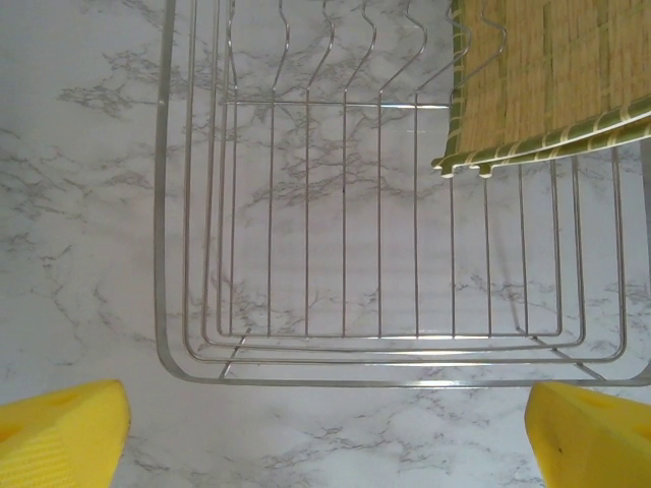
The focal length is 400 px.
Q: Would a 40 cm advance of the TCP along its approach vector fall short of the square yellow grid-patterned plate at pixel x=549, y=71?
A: No
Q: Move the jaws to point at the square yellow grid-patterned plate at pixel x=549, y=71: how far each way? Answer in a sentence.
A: That's 15 cm to the right and 7 cm up.
